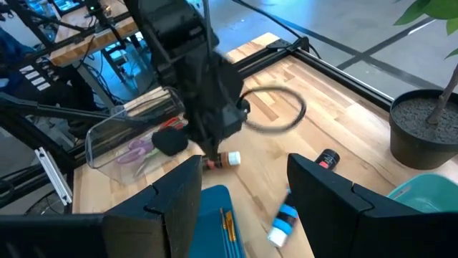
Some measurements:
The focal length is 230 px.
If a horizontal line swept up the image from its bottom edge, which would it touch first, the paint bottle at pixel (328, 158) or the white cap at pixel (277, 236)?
The white cap

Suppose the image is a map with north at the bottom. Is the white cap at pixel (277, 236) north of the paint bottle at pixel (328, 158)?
Yes

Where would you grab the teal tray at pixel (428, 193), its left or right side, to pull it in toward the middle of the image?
Left

